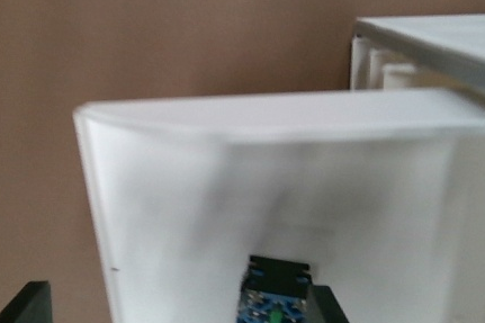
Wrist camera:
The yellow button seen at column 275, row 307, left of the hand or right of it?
right

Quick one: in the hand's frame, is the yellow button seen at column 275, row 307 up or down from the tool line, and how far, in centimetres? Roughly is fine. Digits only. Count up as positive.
-3

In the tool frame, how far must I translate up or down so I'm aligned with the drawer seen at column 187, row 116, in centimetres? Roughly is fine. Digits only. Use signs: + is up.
7

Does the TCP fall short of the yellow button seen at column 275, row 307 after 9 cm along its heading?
no

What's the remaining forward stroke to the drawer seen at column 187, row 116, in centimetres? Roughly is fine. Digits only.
2

